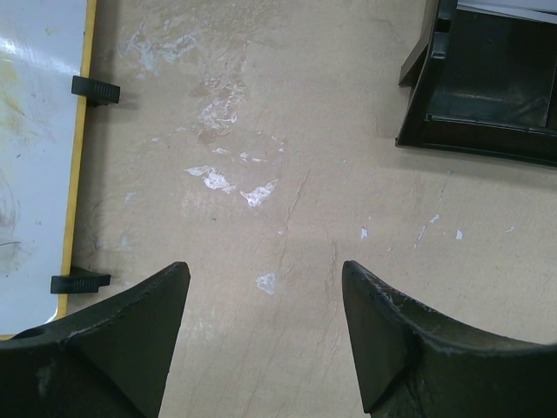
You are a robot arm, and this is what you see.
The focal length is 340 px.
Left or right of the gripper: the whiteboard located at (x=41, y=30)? Left
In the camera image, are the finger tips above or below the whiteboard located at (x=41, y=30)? Below
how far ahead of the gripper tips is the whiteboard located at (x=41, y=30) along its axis 0.176 m
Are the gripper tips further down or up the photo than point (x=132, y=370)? Up
